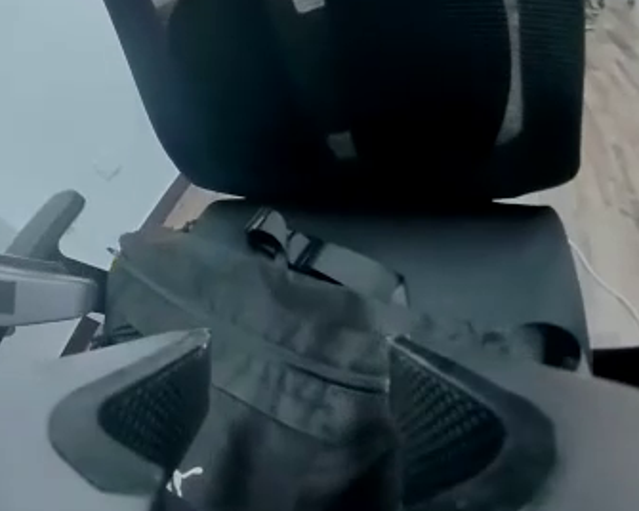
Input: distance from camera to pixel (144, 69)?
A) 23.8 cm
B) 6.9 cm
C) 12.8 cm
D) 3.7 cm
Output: A
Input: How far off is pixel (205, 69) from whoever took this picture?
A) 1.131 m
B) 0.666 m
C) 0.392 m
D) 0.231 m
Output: D
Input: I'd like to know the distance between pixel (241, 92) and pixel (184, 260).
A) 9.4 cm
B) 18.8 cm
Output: B
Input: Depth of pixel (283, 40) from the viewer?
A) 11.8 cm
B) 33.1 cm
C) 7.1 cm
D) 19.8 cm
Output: D
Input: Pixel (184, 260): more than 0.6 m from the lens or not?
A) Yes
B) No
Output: B
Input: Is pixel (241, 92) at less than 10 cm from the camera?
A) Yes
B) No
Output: B
